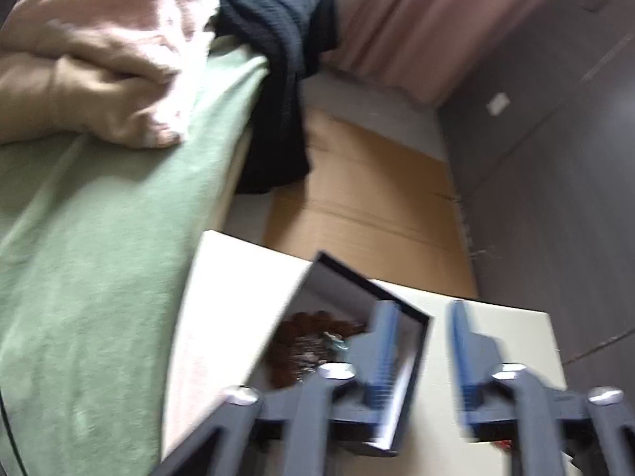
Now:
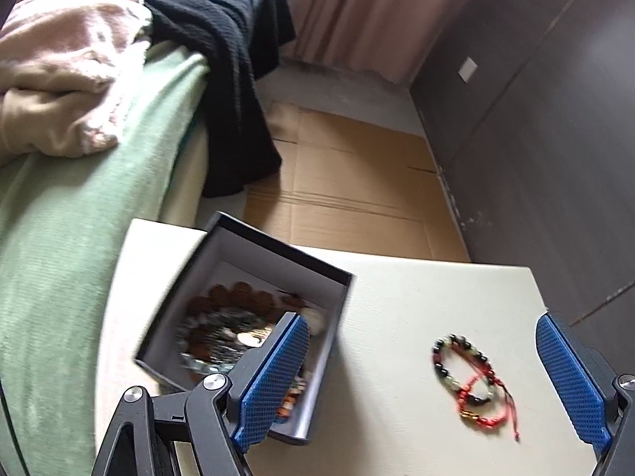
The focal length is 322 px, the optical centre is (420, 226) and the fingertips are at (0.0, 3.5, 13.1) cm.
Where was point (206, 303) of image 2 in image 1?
[292, 328]
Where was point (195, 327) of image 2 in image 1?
[282, 349]
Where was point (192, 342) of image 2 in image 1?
[275, 364]
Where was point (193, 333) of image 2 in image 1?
[278, 355]
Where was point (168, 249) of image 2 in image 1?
[244, 266]
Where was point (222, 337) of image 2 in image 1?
[304, 359]
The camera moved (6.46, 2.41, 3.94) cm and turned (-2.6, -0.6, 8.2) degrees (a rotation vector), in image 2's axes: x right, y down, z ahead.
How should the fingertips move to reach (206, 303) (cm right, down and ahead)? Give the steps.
Same point in image 1: (292, 328)
Lens distortion: too large to triangulate
Estimated depth ≈ 17.8 cm
Right of the camera ≈ -14.4 cm
Down from the camera ≈ 5.2 cm
From the fingertips = (right, down, depth) - fingertips = (-14.4, 5.2, 17.8) - (0.0, 3.5, 13.1) = (-14.4, 1.7, 4.7) cm
Between the fingers? no
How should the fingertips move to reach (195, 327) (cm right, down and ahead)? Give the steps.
Same point in image 1: (282, 349)
Lens distortion: too large to triangulate
Estimated depth ≈ 15.7 cm
Right of the camera ≈ -13.9 cm
Down from the camera ≈ 6.3 cm
From the fingertips = (right, down, depth) - fingertips = (-13.9, 6.3, 15.7) - (0.0, 3.5, 13.1) = (-13.9, 2.8, 2.6) cm
Between the fingers? no
